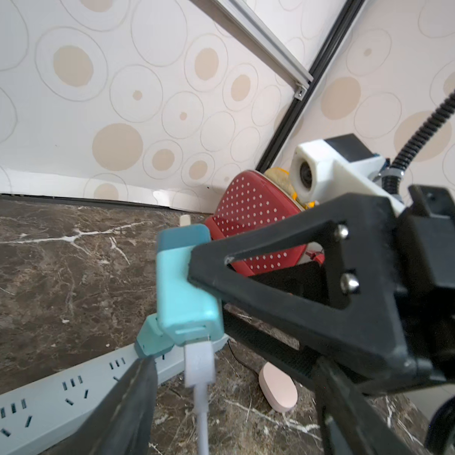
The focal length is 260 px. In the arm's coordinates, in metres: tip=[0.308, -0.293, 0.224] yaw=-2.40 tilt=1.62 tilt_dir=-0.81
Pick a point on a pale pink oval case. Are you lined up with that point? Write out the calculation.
Pale pink oval case: at (276, 388)
Where the gripper would land, going straight down: below the picture
Offset right in the picture ≈ 0.170 m
Offset up in the picture ≈ 0.169 m
Picture right, in the arm's axes = (cos(yaw), sin(yaw)) = (cos(-2.40), sin(-2.40)) = (-0.737, -0.675)
Picture up, in the arm's axes = (-sin(yaw), cos(yaw)) = (0.675, -0.737)
Move = offset right × picture right + offset up × picture up = 0.170 × (-0.737, -0.675) + 0.169 × (0.675, -0.737) = (-0.011, -0.239) m
Goal = tip + move = (0.308, -0.293) + (-0.011, -0.239) = (0.297, -0.532) m
Distance to move = √((-0.011)² + (-0.239)²) = 0.239 m
Lined up (within 0.02 m)? 0.239 ≥ 0.02, so no
